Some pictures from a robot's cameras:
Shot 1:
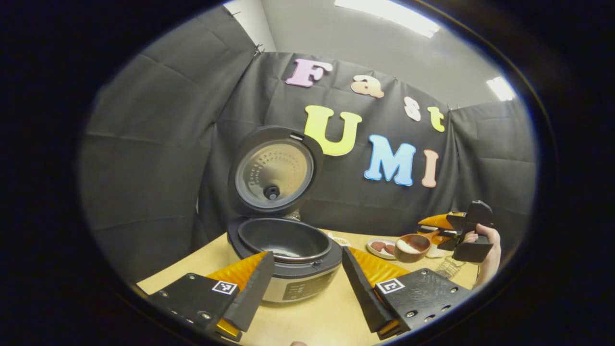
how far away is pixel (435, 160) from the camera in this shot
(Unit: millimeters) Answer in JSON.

{"answer_mm": 887}

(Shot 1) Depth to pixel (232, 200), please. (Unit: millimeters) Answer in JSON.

{"answer_mm": 333}

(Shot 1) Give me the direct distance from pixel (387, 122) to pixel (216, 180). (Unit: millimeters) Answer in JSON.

{"answer_mm": 1146}

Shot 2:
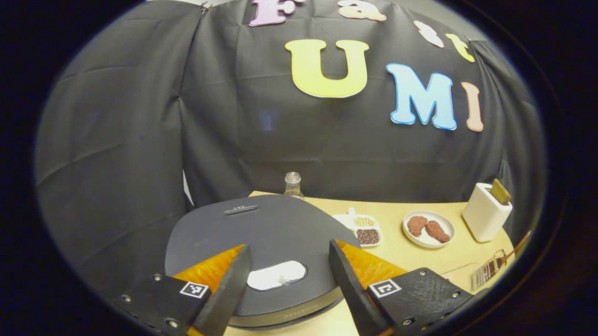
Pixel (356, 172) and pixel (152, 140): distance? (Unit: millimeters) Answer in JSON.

{"answer_mm": 877}

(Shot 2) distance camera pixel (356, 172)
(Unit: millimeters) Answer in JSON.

{"answer_mm": 708}

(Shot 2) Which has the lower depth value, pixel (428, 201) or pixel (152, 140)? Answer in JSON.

{"answer": "pixel (152, 140)"}

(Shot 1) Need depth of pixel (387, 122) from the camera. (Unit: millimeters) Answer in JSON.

{"answer_mm": 880}

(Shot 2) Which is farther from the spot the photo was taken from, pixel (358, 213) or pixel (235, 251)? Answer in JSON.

{"answer": "pixel (358, 213)"}

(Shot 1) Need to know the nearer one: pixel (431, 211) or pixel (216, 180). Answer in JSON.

{"answer": "pixel (216, 180)"}

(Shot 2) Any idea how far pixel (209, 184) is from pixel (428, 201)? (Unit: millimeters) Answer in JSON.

{"answer_mm": 1125}

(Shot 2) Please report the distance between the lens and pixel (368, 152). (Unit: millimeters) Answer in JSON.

{"answer_mm": 675}

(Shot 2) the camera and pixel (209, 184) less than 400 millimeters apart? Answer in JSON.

{"answer": false}

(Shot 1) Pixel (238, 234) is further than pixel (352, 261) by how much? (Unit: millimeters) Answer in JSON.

{"answer_mm": 167}

